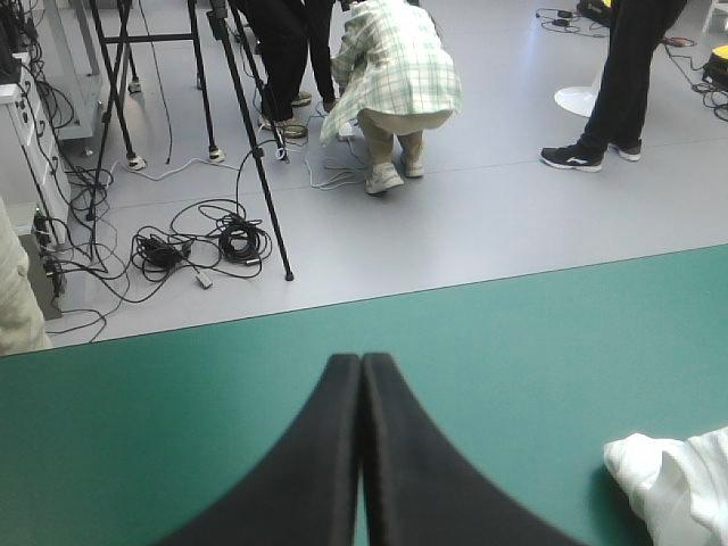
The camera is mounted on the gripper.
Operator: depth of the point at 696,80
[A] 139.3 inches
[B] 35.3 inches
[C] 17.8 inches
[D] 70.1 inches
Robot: [A] 139.3 inches
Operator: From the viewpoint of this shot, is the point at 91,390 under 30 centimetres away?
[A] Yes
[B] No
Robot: [B] No
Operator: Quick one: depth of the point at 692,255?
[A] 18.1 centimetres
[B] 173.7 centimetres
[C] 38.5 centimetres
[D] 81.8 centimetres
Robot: [D] 81.8 centimetres
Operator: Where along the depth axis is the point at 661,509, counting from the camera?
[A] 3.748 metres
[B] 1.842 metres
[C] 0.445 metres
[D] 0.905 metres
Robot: [C] 0.445 metres
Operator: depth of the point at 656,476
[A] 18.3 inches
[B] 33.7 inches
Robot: [A] 18.3 inches
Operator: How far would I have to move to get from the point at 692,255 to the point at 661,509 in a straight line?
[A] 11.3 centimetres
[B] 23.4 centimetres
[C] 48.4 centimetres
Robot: [C] 48.4 centimetres
